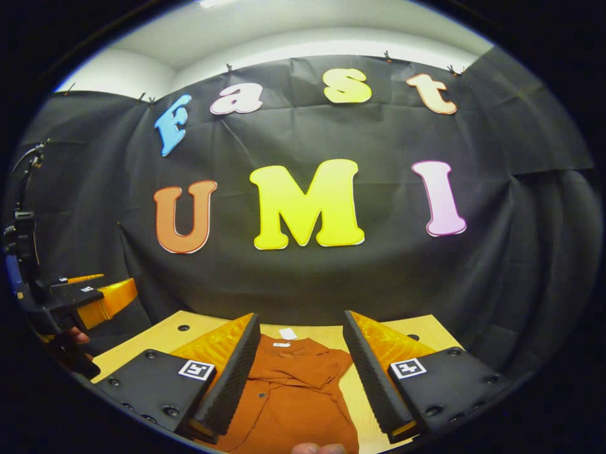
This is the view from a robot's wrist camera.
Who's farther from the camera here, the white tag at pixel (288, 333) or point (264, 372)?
the white tag at pixel (288, 333)
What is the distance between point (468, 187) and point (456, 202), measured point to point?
110 mm
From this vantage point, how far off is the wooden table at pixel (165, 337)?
539 mm
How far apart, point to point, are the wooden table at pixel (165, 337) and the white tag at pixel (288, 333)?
500 mm
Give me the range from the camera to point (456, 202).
613 mm
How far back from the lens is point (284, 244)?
681 mm
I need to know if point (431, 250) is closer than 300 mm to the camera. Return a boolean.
false
